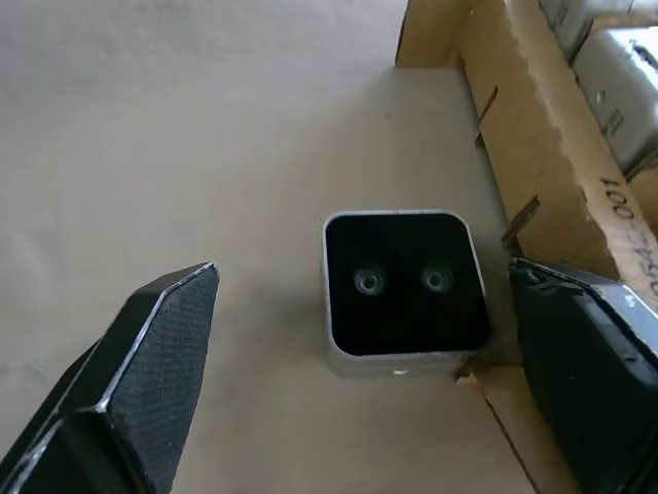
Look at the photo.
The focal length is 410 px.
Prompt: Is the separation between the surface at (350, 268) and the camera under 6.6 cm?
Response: No

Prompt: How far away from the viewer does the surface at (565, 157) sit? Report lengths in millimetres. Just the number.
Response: 98

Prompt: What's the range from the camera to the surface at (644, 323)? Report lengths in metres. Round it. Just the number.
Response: 0.06

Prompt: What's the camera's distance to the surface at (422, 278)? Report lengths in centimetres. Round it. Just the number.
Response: 10

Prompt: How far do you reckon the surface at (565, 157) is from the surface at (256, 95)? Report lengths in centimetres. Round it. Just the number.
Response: 11

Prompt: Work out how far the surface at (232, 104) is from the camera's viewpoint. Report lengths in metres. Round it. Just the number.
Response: 0.15

